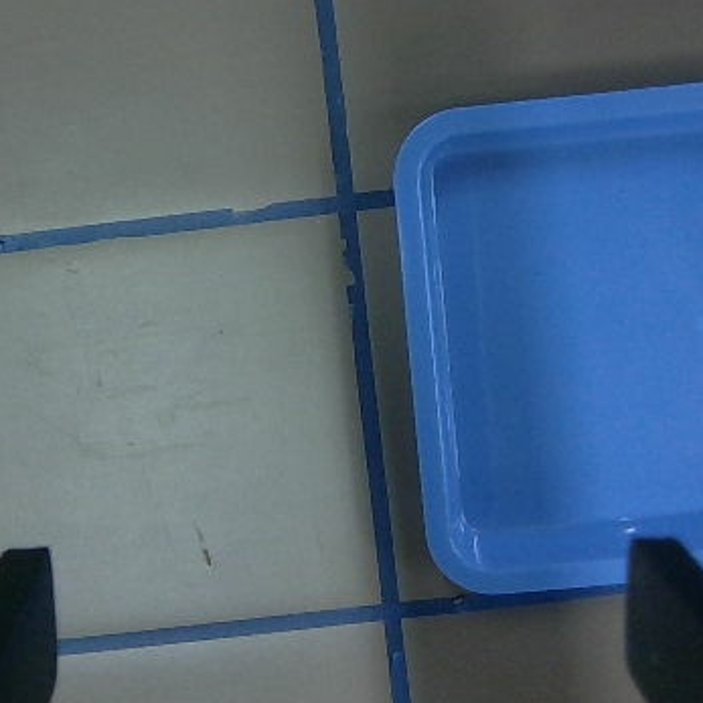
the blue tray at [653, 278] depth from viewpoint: 527 mm.
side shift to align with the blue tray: Right by 205 mm.
